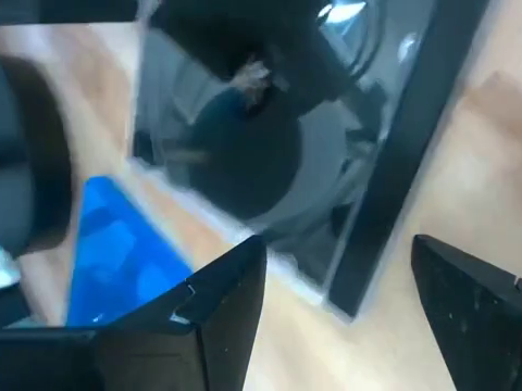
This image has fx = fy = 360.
In my own camera frame, to point at the case near x=347, y=299 I have to go down.
For the fingertips to be even with the case near x=347, y=299, the arm must advance 1.5 cm.
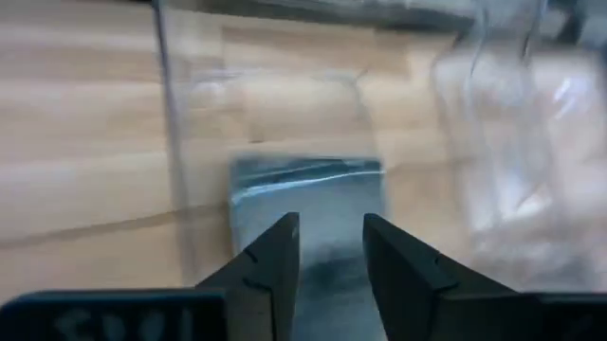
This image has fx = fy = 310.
For the fingertips to be even with the dark jewel case near x=305, y=201, the arm must advance 9.9 cm.
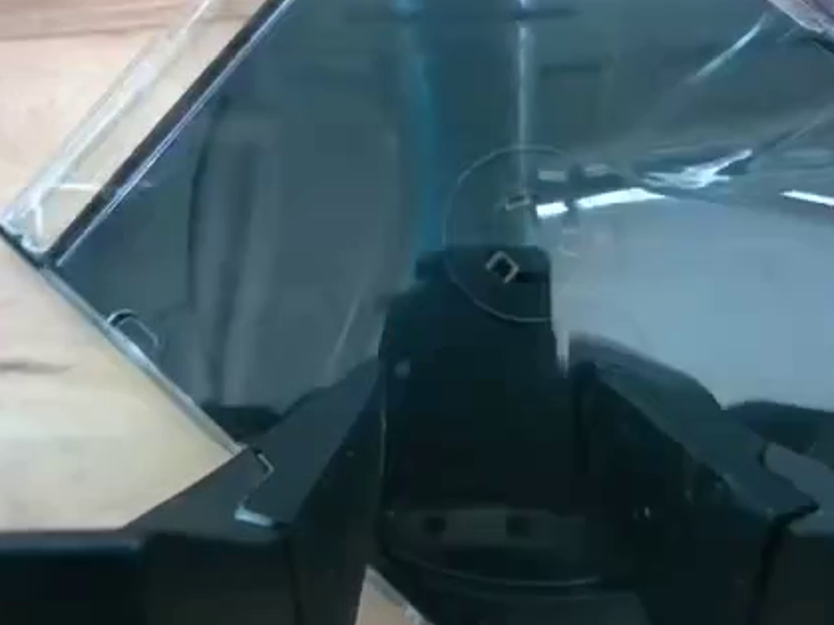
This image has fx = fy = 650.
For the fingertips to be even with the dark jewel case near x=520, y=192, the arm must advance 2.5 cm.
